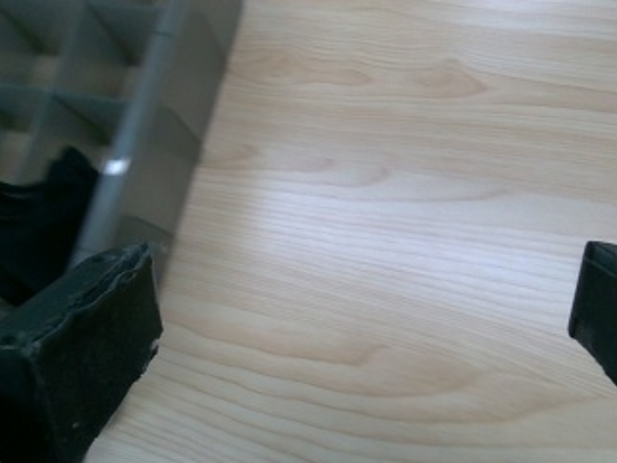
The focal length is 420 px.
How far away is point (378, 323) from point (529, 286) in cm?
8.0

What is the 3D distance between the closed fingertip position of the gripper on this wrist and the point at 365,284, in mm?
118

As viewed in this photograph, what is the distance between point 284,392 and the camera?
0.725 ft

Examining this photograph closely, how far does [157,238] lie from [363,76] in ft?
0.51

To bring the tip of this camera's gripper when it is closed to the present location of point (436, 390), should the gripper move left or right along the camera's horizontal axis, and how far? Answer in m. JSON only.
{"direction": "right", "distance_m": 0.050}

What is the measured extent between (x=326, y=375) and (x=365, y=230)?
0.08 meters

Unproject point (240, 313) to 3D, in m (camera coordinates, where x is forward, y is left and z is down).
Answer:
(0.235, 0.038, 0.046)

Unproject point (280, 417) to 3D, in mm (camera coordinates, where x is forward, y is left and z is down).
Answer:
(219, 14, 97)

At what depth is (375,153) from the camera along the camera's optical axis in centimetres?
24.2

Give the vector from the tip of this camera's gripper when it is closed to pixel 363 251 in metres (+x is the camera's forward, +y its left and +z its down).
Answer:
(0.119, -0.016, 0.005)

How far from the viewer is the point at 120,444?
0.755 ft

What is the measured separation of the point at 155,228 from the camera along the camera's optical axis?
9.07 inches

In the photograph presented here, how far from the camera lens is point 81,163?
205 mm

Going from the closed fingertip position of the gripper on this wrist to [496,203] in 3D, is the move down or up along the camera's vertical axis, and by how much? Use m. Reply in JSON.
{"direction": "up", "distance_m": 0.022}

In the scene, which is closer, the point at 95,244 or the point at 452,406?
the point at 95,244

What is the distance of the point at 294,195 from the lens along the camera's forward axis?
24.5 cm

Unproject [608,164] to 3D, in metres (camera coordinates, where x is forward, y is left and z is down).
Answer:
(0.217, -0.162, -0.036)

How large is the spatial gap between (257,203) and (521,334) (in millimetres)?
159

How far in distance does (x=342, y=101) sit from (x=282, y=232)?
88 mm

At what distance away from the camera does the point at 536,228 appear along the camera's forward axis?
216 millimetres

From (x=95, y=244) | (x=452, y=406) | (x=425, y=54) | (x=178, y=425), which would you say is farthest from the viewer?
(x=425, y=54)

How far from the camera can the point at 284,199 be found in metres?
0.25

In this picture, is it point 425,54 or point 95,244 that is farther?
point 425,54

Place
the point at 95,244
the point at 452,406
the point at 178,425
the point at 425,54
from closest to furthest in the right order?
the point at 95,244 → the point at 452,406 → the point at 178,425 → the point at 425,54

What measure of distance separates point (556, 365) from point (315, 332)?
0.400 feet

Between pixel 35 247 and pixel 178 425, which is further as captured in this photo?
pixel 178 425

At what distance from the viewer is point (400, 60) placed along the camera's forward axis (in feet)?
0.83
